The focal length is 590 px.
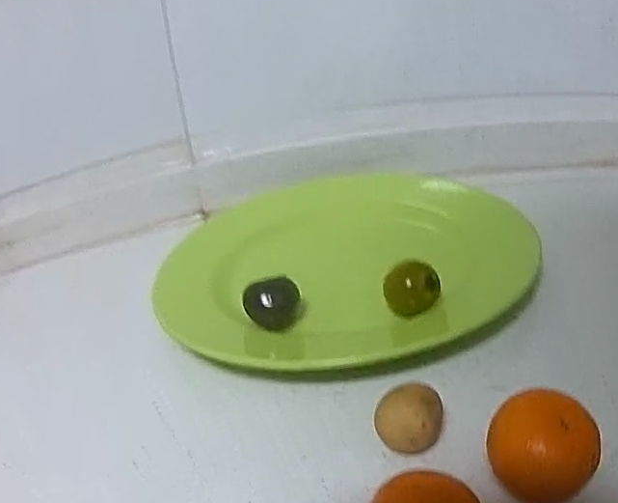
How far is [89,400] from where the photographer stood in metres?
0.28

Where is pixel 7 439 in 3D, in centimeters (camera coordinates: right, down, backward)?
(-16.1, 8.5, -27.1)

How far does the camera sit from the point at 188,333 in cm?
28.7

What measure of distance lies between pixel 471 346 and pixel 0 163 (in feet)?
1.31

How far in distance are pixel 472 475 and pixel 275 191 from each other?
0.894ft

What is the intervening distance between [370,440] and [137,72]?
335mm

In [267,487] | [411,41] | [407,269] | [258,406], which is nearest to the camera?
[267,487]

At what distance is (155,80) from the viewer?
1.424 ft

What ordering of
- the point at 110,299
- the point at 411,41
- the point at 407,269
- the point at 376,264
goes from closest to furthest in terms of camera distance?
the point at 407,269 → the point at 376,264 → the point at 110,299 → the point at 411,41

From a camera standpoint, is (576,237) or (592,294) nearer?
(592,294)

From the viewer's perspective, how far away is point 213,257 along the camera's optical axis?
0.37 meters

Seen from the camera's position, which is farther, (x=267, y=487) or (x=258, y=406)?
(x=258, y=406)

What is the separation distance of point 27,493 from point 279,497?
0.403 feet

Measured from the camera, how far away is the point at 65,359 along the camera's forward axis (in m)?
0.33

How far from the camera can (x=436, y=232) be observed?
0.36 meters

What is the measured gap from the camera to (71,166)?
17.95 inches

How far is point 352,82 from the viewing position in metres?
0.45

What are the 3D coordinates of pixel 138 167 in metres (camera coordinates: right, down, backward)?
(-0.136, -0.072, -0.461)

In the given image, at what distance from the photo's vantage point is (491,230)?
0.34 meters

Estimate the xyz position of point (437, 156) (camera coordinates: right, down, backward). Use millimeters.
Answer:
(98, -77, -460)

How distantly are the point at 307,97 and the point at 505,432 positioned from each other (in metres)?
0.33

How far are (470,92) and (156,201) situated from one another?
0.844ft

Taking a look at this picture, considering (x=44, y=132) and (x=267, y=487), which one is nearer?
(x=267, y=487)
